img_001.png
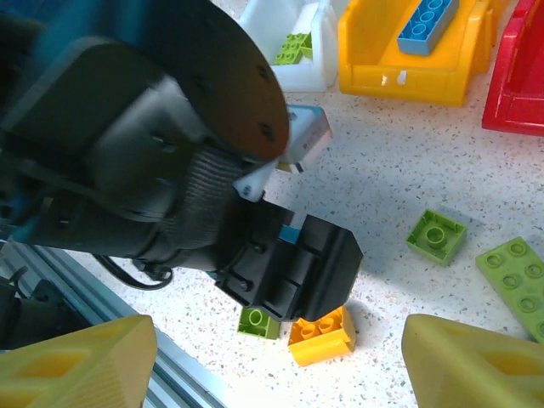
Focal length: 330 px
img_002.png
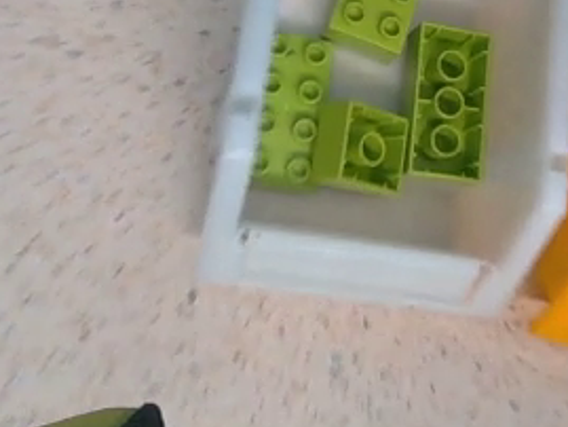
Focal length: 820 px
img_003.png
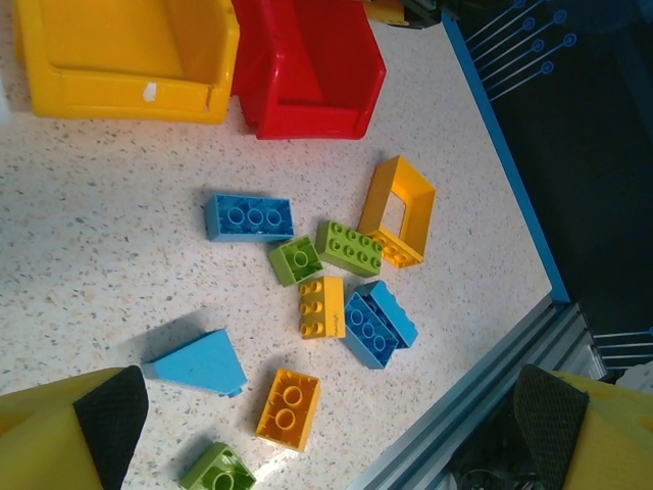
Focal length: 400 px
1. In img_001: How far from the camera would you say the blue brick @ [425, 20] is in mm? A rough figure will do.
The distance between the lens and the blue brick @ [425, 20] is 328 mm.
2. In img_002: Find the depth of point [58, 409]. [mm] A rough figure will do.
The distance between the lens and point [58, 409] is 321 mm.
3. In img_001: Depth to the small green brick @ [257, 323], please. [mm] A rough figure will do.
Seen from the camera, the small green brick @ [257, 323] lies at a depth of 296 mm.
